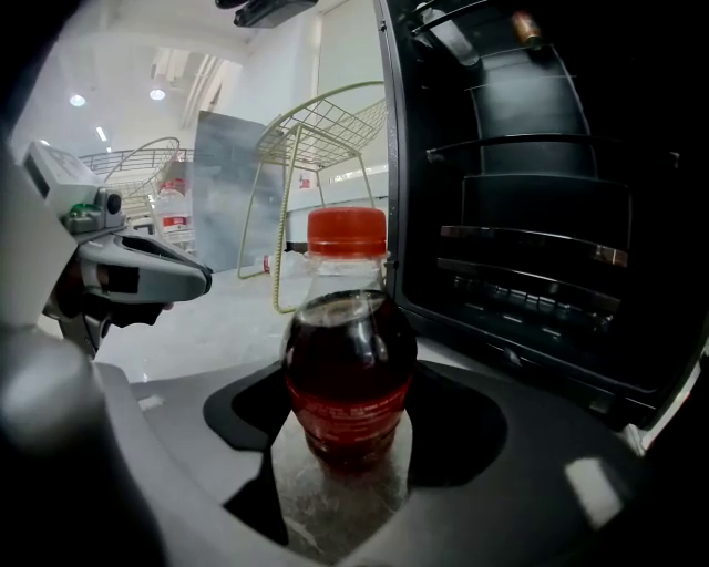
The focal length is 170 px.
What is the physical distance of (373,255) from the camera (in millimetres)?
57

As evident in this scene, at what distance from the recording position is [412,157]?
0.182 m

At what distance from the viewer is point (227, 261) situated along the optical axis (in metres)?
0.728

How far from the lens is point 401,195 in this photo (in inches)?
7.83

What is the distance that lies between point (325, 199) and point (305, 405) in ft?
2.816

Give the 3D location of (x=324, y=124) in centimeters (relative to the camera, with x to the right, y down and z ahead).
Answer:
(-19.0, -107.8, 91.2)

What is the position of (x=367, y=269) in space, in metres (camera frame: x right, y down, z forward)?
(0.006, -0.003, 0.060)

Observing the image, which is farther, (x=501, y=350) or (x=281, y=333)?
(x=281, y=333)

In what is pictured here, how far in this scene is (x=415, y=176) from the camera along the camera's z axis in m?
0.191

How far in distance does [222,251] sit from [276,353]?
0.757 m

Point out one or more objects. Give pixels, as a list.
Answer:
- fridge shelves [533,237]

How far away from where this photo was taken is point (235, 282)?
20.93 inches

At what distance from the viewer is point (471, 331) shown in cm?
15.2

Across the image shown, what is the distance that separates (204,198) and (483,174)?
997 mm

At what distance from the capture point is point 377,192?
2.024 ft

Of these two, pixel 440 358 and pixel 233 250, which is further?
pixel 233 250

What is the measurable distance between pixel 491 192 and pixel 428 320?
24.9cm
